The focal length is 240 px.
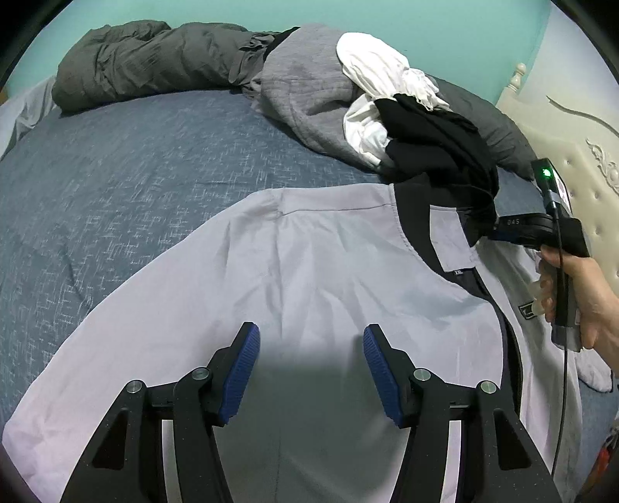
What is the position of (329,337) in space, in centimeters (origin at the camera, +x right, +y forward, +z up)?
(1.2, 14.0, -4.4)

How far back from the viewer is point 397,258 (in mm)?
202

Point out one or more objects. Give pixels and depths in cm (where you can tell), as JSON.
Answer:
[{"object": "blue bed cover", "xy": [135, 173], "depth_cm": 21.0}, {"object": "dark grey duvet", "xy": [147, 57]}, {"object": "pale lilac jacket", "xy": [317, 263], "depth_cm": 17.3}, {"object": "cream headboard", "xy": [573, 128]}]

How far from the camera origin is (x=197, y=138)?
271 mm

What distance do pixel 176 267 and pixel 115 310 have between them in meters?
0.052

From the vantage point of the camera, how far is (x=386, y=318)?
0.517 feet

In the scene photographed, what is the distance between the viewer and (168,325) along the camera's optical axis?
122 mm

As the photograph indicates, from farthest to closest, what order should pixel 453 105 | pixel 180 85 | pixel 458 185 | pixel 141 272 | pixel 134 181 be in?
1. pixel 453 105
2. pixel 180 85
3. pixel 458 185
4. pixel 134 181
5. pixel 141 272

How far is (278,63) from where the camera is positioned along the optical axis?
282 mm

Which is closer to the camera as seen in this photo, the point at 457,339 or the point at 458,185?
the point at 457,339

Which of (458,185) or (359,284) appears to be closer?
(359,284)

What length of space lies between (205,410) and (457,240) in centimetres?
30.3

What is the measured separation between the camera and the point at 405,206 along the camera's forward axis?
0.764 ft

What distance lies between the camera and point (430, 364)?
13.8 centimetres

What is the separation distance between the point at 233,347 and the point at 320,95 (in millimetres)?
348

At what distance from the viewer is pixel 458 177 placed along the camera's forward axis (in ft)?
0.872

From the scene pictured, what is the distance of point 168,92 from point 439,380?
24.73 inches

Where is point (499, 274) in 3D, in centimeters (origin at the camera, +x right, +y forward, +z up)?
(24.9, 24.5, -1.3)
